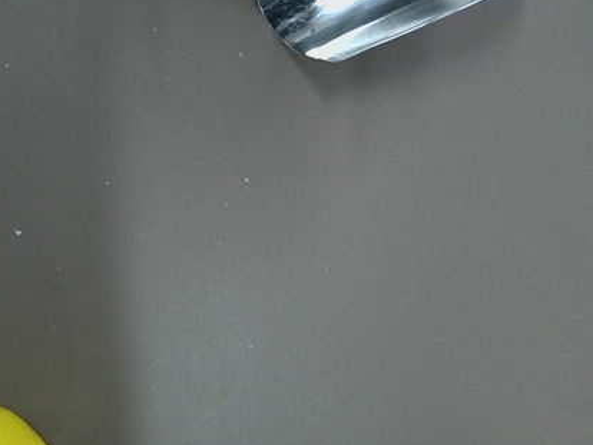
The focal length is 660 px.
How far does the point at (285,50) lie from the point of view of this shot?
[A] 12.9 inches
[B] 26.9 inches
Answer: [A]
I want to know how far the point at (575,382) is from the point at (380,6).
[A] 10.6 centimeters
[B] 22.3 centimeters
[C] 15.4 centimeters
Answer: [B]
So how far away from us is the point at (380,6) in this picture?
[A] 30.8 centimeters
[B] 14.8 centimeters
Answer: [A]
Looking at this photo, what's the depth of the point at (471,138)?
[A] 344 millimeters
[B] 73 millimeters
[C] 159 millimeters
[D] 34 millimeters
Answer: [A]
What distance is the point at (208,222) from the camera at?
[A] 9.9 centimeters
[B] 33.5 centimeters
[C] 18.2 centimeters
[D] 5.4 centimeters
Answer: [B]
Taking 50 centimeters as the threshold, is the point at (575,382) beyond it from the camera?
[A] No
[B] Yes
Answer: [A]
